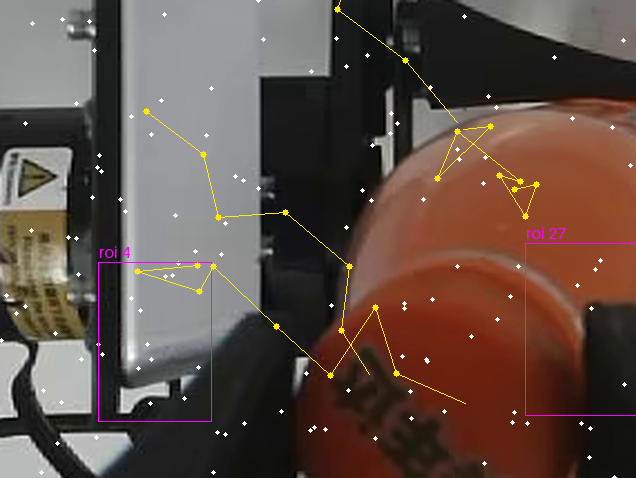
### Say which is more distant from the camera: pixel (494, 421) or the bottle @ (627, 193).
The bottle @ (627, 193)

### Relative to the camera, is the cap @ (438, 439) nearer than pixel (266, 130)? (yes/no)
Yes

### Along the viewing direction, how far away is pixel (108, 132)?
18.0 cm

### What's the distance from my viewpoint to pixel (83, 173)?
24.5 cm

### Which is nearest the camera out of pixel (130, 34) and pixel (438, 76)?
Pixel (130, 34)

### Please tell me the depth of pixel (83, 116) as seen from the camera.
25.7 cm

